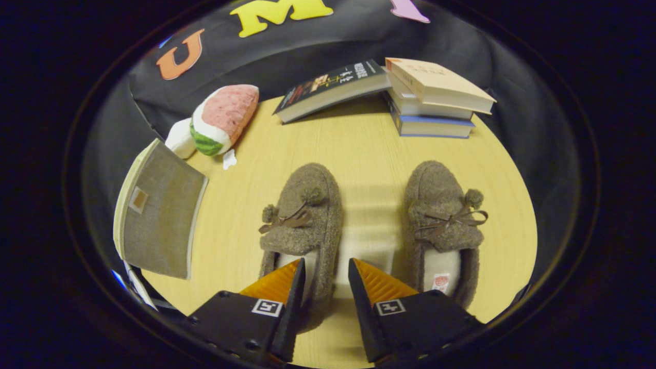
The range from the camera to the surface at x=223, y=266 is 196 mm.
The image puts the surface at x=455, y=146 at a depth of 245 mm.
The surface at x=405, y=71 is at a depth of 219 mm.
Along the camera's viewing axis, the surface at x=378, y=239 is 186 mm out.
The distance from the camera to the surface at x=461, y=194 is 133 mm.
Relative to the camera, the surface at x=236, y=220 sits at a depth of 242 mm.
The surface at x=198, y=227 appears at a camera distance of 249 mm.
